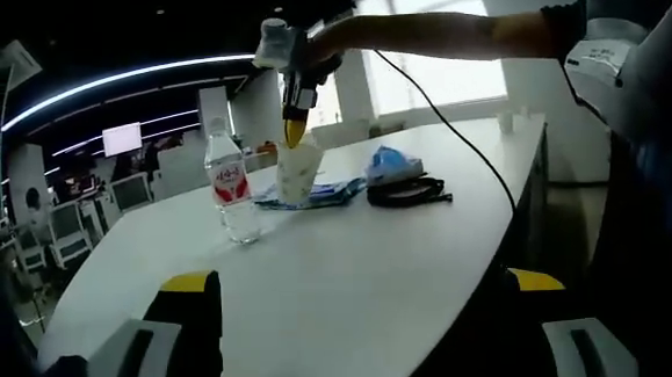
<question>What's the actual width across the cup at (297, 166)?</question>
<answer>2.4 inches</answer>
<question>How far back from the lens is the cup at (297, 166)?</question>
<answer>13.8 inches</answer>
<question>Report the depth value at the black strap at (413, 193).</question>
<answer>15.1 inches</answer>
